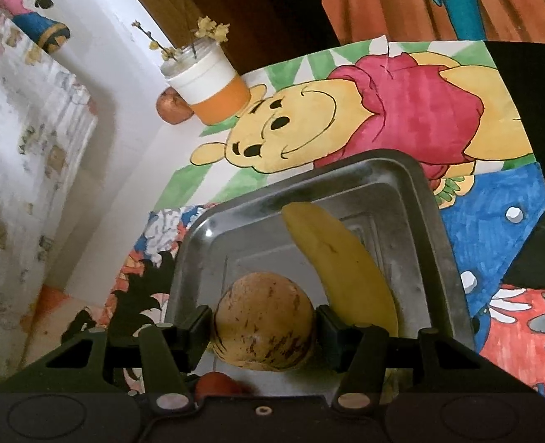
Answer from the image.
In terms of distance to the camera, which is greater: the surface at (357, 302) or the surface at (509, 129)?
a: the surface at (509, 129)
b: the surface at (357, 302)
a: the surface at (509, 129)

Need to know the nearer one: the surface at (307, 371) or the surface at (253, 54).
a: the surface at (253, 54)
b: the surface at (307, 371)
b: the surface at (307, 371)

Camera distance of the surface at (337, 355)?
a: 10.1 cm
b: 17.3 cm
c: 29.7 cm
a: 10.1 cm

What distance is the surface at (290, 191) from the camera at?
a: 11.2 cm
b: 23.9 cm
b: 23.9 cm

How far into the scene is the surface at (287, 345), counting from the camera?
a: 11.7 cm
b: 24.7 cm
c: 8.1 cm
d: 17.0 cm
a: 11.7 cm

